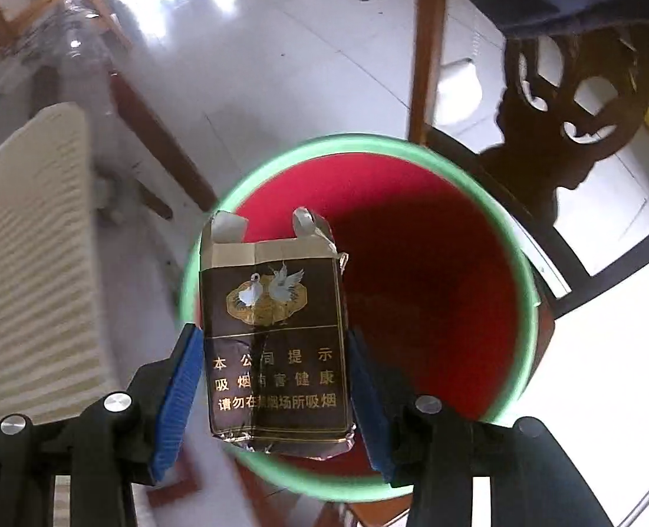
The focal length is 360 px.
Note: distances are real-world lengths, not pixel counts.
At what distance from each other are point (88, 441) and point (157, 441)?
1.6cm

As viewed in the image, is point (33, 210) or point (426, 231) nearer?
point (33, 210)

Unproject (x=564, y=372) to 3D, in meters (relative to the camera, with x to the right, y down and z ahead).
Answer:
(0.641, 0.288, 0.769)

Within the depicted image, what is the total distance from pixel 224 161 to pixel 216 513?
44.62 inches

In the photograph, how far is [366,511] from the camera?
1.250 feet

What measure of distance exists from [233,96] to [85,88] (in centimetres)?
110.2

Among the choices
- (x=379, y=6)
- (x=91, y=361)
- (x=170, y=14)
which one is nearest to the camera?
(x=91, y=361)

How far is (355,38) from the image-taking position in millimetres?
1292

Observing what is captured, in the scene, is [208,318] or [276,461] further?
[276,461]

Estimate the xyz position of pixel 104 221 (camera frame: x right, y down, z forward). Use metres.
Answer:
(-0.132, -0.024, 0.189)

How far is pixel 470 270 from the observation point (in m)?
0.296

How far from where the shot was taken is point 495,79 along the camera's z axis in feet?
3.748

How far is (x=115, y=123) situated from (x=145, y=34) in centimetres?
197.6

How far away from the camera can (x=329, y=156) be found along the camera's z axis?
0.880ft

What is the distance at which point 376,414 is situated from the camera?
0.084 meters

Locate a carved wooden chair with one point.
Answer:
(563, 84)

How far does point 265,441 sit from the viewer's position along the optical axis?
4.21 inches

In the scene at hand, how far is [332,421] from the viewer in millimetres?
108

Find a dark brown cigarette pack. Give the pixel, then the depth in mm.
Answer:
[274,349], 115 mm
